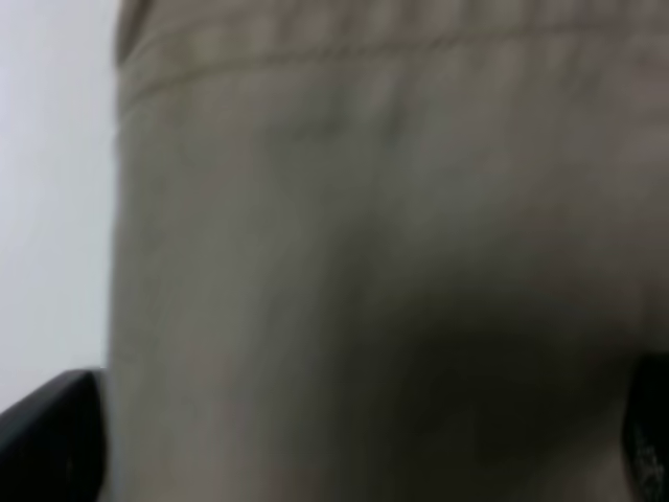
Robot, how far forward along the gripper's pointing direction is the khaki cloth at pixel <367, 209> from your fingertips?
1.0in
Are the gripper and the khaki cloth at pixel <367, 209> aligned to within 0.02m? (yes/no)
no
